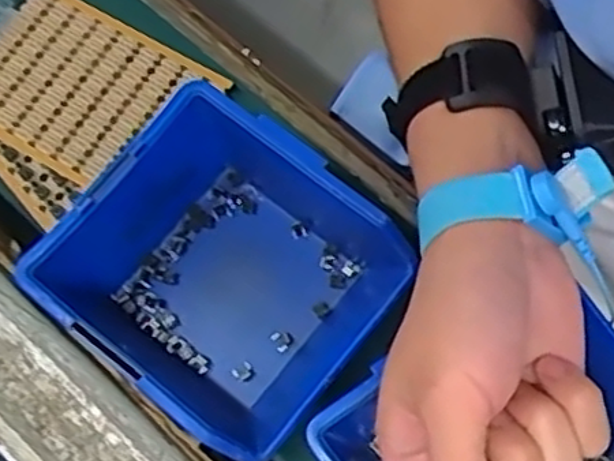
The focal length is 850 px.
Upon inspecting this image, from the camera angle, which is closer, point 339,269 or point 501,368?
point 501,368

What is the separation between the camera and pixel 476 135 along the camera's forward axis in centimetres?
34.1

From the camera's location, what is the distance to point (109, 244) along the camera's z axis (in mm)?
411

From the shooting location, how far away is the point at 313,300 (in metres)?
0.418

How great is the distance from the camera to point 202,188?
0.438 meters

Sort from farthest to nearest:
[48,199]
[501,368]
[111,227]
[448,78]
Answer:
[48,199]
[111,227]
[448,78]
[501,368]

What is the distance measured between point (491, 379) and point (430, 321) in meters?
0.030

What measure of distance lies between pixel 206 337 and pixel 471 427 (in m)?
0.181

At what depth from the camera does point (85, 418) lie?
35.5 centimetres

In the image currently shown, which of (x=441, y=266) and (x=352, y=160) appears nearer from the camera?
(x=441, y=266)

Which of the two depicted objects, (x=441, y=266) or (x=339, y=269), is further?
(x=339, y=269)

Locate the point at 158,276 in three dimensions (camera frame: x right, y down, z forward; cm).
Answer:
(-7.2, 2.3, 43.2)

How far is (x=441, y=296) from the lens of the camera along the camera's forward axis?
296mm

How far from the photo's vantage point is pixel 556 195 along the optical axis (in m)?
0.308

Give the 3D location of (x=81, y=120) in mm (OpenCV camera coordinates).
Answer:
(-115, -56, 458)

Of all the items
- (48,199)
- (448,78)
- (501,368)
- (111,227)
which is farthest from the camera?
(48,199)

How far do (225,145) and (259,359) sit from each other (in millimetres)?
107

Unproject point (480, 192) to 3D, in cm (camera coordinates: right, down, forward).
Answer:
(6.5, -1.4, 31.4)

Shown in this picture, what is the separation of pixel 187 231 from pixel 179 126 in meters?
0.061

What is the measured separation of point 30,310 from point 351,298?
0.143 meters

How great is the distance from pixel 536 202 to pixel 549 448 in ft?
0.292

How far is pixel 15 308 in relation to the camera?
0.374 metres

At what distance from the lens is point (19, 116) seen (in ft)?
1.520
